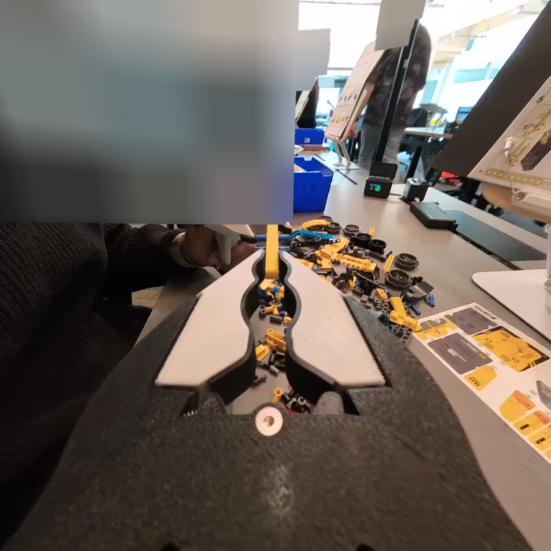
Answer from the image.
What's the depth to pixel (120, 312)?
Answer: 385 millimetres
Compared to pixel (274, 257), how much farther from the lens is pixel (9, 471)?
Answer: 35 millimetres
Okay, how far behind pixel (347, 230) does pixel (441, 14) sit?
Answer: 3931 millimetres
What's the depth of pixel (409, 376) in this frame?
Answer: 66 millimetres
